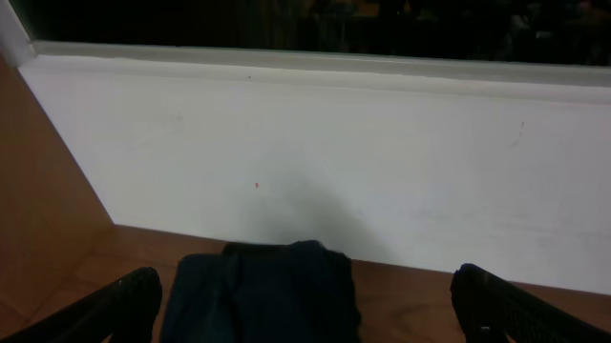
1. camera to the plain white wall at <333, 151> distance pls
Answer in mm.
around 452 mm
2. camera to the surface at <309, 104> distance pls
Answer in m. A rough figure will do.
around 0.41 m
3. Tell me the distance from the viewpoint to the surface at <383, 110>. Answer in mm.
around 398 mm
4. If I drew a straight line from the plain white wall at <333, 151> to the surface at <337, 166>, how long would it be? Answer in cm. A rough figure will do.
around 3 cm
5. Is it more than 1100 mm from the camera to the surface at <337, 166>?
no
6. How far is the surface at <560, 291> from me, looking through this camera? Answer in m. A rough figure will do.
around 0.55 m
